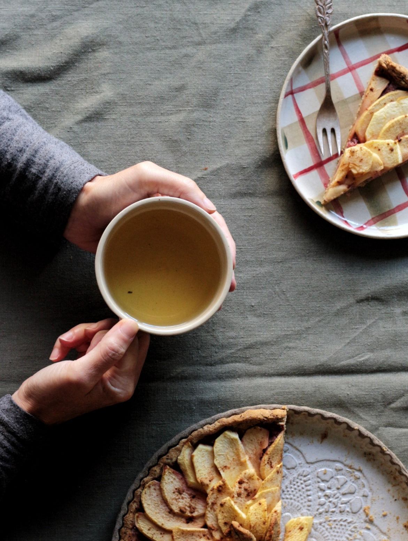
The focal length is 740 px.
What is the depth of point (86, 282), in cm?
67.7
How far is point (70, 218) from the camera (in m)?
0.635
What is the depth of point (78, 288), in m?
0.676
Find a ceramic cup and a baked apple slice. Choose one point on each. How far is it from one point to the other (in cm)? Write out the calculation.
Ceramic cup: pixel (164, 265), depth: about 57.3 cm
Baked apple slice: pixel (164, 511), depth: about 61.1 cm
Gap across the image: about 20.3 cm
Depth gap = 61.1 - 57.3 = 3.8 cm
Straight-line distance = sqrt(gap across the image^2 + depth gap^2) = sqrt(20.3^2 + 3.8^2) = 20.7 cm
